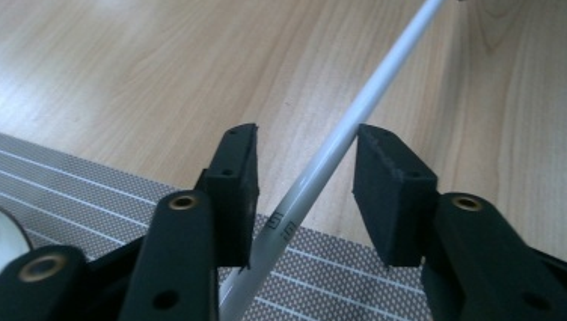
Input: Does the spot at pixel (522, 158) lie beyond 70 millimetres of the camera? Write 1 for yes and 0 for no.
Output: 1
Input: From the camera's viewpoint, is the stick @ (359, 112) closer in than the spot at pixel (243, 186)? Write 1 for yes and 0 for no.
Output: 0
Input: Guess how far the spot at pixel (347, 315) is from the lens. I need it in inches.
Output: About 5.4 inches
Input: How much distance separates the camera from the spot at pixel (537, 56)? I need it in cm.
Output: About 17.9 centimetres
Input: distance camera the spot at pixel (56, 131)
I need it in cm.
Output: About 23.1 centimetres
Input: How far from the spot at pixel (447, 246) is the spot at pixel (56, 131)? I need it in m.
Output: About 0.258 metres
